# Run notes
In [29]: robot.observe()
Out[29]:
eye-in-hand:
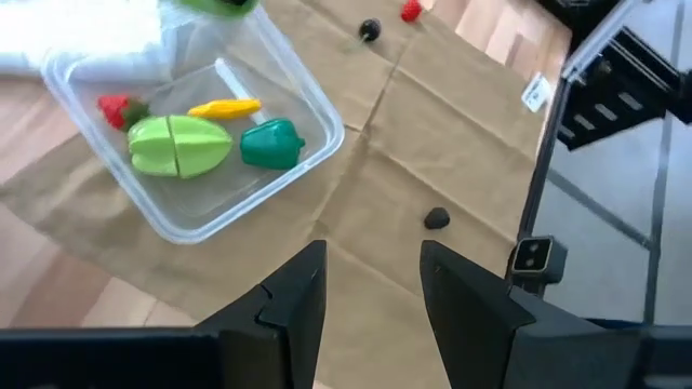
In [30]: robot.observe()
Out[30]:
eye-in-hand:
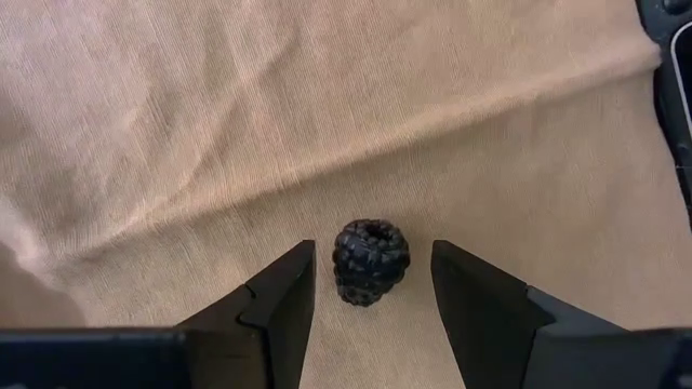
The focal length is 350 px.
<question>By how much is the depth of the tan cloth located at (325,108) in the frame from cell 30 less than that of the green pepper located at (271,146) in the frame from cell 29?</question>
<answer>19.9 centimeters</answer>
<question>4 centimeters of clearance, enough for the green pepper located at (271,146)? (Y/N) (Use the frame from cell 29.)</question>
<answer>N</answer>
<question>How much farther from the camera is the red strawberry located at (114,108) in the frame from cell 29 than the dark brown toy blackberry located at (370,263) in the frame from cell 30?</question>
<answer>17.7 centimeters</answer>
